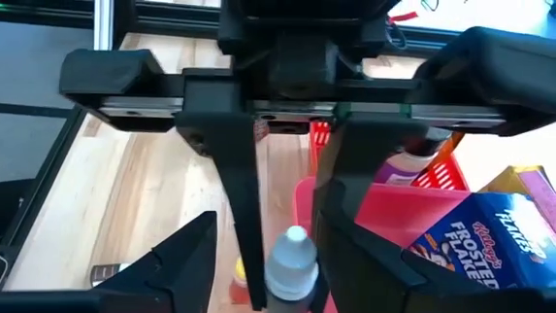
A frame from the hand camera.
Suppose the arm on whichever side of the frame is closer handles the blue box at x=490, y=241. Is that the right-side arm?
[1] no
[2] yes

2

In a left-to-right mirrored copy of this picture, which half holds the part of the blue box at x=490, y=241: left or right?
[1] left
[2] right

1

